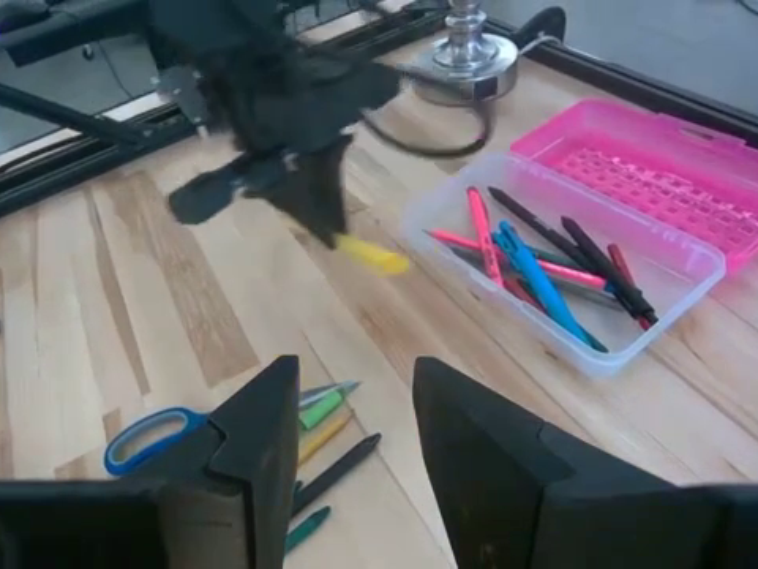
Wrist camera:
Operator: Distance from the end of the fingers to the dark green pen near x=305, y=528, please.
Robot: 25.6 centimeters
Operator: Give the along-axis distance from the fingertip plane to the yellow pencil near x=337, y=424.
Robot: 21.9 centimeters
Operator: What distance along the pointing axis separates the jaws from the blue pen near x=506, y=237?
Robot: 32.4 centimeters
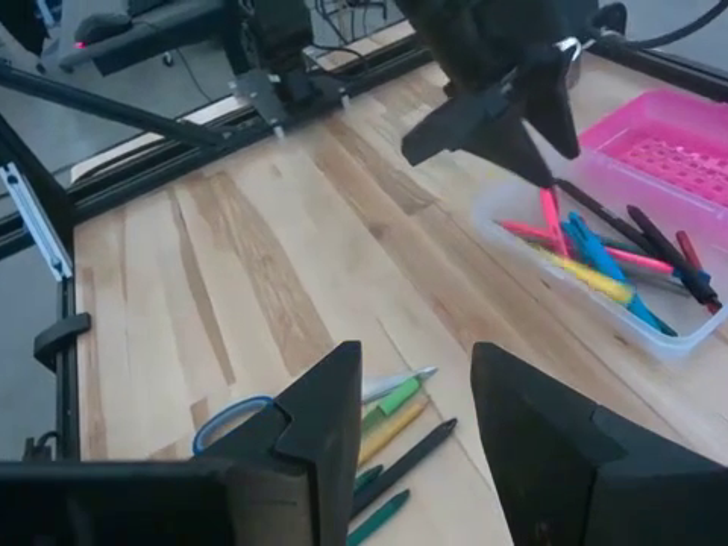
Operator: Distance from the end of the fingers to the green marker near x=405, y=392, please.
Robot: 28.2 centimeters
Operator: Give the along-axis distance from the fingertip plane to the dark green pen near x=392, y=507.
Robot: 15.7 centimeters
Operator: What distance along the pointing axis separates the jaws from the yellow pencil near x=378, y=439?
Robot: 20.1 centimeters
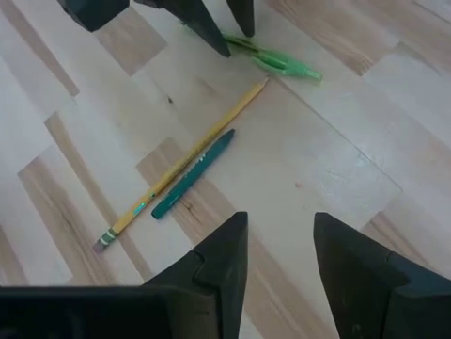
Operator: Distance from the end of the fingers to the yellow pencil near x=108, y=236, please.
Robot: 17.9 centimeters
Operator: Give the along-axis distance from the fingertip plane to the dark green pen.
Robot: 12.9 centimeters
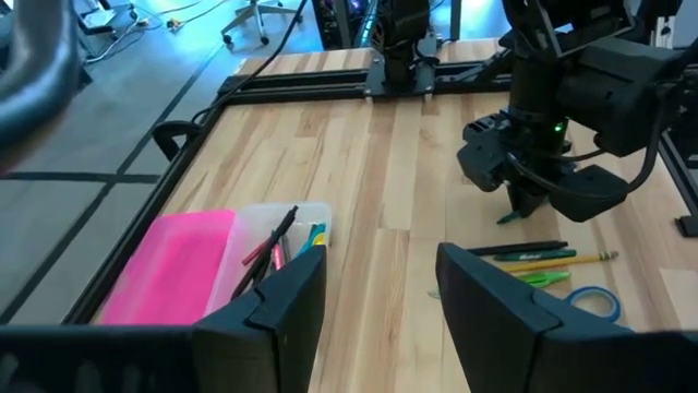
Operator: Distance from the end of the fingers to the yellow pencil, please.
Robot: 36.6 centimeters
